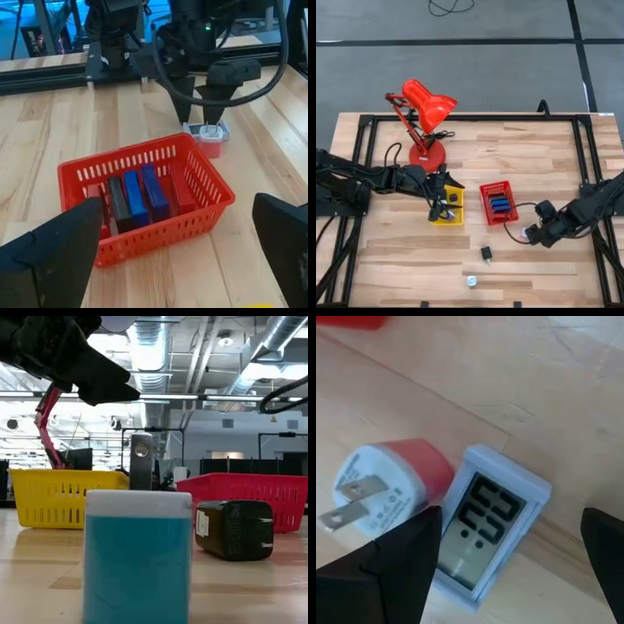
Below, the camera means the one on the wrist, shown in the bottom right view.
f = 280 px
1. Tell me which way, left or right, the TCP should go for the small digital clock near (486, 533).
left
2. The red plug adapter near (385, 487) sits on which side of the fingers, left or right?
left
